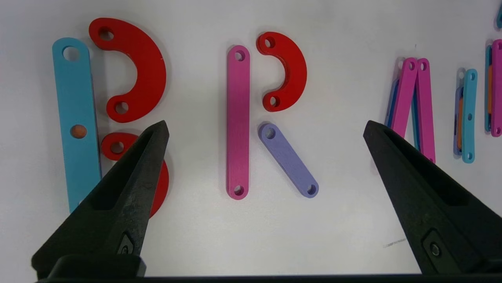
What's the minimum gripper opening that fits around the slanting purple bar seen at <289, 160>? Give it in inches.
0.8 in
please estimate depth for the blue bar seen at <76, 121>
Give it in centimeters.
16.8 cm
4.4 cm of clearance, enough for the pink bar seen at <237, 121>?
Yes
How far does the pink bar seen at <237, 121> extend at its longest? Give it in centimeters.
13.0 cm
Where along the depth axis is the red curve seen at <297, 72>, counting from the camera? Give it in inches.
9.1 in
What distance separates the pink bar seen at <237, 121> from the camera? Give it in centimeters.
21.3 cm
